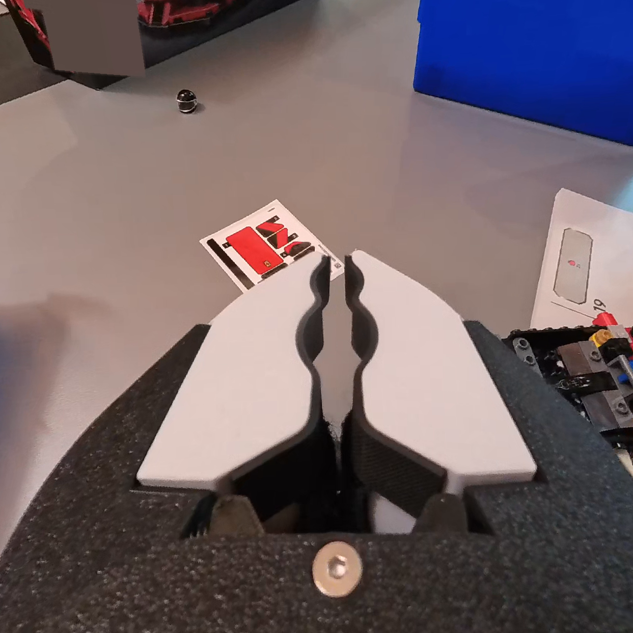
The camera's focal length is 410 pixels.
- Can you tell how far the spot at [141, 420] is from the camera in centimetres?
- 7.7 cm.
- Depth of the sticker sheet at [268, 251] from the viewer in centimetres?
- 22.6 cm.
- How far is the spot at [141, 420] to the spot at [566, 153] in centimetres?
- 32.0 cm.
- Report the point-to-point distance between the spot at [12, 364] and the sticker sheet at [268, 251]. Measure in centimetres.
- 12.6 cm.
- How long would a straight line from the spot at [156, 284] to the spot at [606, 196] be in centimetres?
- 28.3 cm.
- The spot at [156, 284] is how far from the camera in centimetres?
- 21.4 cm.
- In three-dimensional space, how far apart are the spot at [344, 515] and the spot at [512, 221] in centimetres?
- 19.1 cm.
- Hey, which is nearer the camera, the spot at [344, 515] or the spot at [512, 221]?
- The spot at [344, 515].
